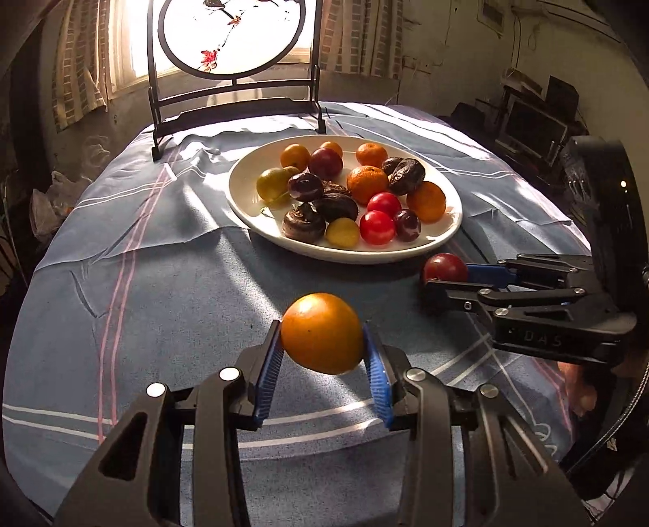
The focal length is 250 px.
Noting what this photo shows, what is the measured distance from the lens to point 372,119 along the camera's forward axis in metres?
0.581

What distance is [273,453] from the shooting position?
0.106m

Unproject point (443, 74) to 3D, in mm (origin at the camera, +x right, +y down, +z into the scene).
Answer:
(717, -1135, 1018)

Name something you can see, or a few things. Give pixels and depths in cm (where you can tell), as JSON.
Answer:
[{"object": "blue striped cloth", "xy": [162, 292], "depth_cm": 17.5}, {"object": "white plate", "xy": [450, 226], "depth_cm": 21.2}, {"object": "black-framed round screen", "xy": [231, 36]}, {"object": "orange fruit", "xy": [322, 332], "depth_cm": 9.9}]

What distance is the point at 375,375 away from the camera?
87 millimetres

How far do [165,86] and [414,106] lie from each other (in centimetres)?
130.3

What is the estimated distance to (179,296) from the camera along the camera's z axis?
0.175 m

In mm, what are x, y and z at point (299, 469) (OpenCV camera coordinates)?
(-12, 108, 100)

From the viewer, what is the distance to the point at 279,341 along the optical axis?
10.7 cm

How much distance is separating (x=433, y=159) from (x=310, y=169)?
0.276m

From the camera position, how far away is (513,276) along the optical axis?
0.151 metres

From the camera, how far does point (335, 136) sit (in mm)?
340

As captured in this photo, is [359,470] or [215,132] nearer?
[359,470]

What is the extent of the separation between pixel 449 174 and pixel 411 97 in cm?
110.5

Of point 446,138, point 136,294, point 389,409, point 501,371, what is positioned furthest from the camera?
point 446,138

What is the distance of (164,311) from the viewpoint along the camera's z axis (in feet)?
0.539

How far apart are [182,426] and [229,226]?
0.181m

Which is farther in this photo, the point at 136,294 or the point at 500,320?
the point at 136,294
